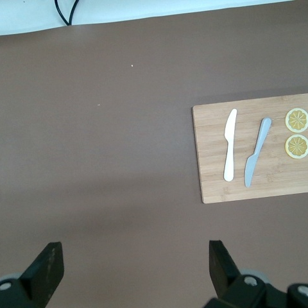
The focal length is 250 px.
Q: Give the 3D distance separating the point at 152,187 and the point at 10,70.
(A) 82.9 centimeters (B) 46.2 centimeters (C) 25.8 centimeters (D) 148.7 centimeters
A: B
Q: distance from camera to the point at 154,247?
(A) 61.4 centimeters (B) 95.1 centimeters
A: A
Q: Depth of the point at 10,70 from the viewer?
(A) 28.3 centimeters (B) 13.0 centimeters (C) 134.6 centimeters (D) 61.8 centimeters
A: D
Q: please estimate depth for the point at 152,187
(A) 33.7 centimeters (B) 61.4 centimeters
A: B
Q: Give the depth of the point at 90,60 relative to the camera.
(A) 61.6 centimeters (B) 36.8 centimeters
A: A
